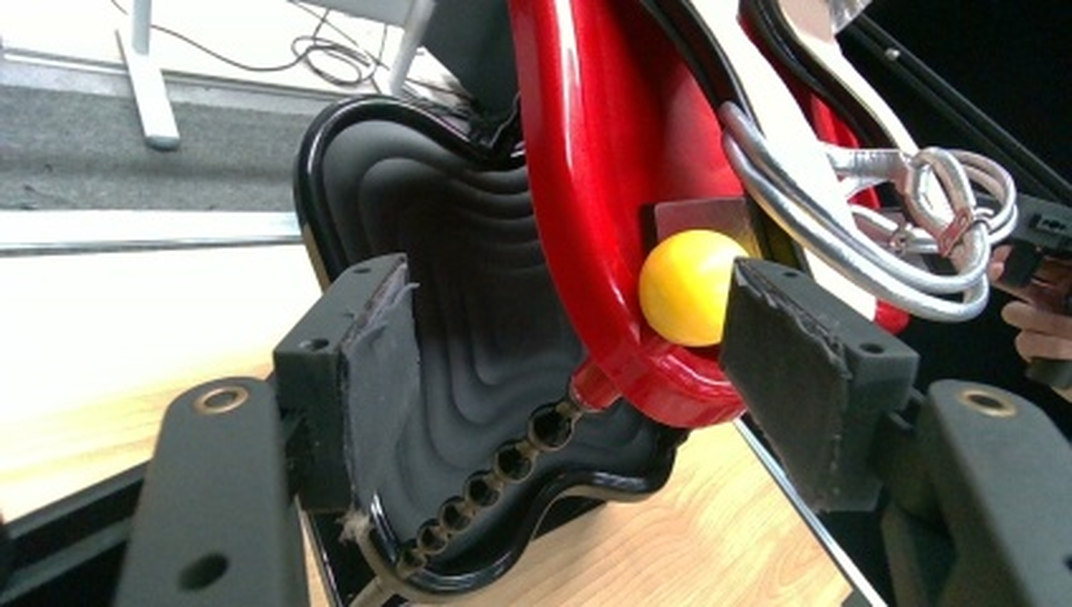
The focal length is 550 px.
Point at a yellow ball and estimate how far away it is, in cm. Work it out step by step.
Location: (686, 271)
Opposite edges: (670, 339), (703, 230)
Size in the image = sqrt((703 - 670)^2 + (339 - 230)^2) = 114 px
Real size: about 3.1 cm
Distance from the camera = focal length * real size / size in the image = 550 * 3.1 / 114 = 15.0 cm
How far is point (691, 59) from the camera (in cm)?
17.2
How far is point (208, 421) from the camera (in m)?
0.07
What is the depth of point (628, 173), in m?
0.19
